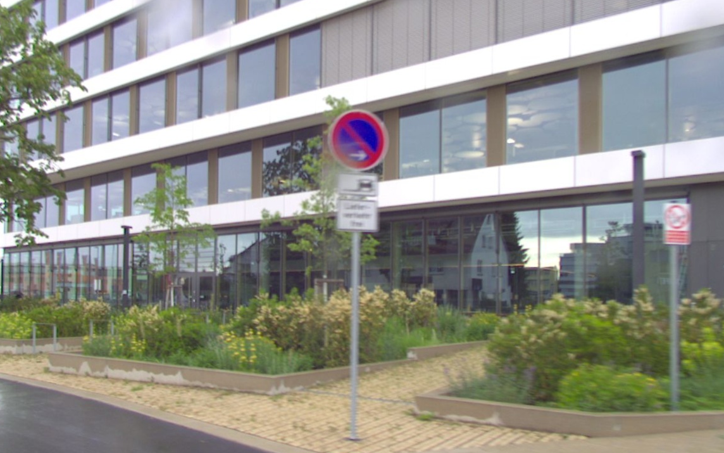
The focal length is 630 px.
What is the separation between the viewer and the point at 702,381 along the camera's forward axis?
899 centimetres

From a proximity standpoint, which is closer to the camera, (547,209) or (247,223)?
(547,209)

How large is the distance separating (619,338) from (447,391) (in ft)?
7.65

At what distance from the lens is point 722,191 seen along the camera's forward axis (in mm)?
22082

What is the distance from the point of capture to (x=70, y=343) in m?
16.3

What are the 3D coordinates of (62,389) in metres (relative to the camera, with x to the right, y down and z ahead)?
(-5.04, 2.66, 9.98)

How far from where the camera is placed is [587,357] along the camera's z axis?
26.4 ft

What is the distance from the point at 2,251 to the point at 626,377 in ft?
168

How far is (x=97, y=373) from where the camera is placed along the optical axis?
1089 centimetres

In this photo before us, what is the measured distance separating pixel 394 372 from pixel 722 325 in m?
4.85

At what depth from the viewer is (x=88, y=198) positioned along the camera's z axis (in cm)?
4158

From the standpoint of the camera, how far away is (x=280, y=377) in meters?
9.60

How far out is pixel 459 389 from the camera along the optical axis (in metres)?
9.11

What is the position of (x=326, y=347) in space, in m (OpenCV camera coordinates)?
(-0.57, 1.89, 10.04)

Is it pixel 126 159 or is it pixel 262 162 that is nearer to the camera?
pixel 262 162

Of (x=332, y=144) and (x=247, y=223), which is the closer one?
(x=332, y=144)

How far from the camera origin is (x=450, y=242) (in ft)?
20.2

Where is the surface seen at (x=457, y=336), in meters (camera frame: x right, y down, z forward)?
(2.36, 2.68, 16.07)

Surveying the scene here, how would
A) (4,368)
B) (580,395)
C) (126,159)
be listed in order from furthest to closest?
1. (126,159)
2. (4,368)
3. (580,395)

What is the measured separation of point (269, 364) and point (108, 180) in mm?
36162

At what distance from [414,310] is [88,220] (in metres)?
31.0

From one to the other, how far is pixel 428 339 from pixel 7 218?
62.3 feet

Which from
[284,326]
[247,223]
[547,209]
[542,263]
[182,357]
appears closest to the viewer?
[542,263]
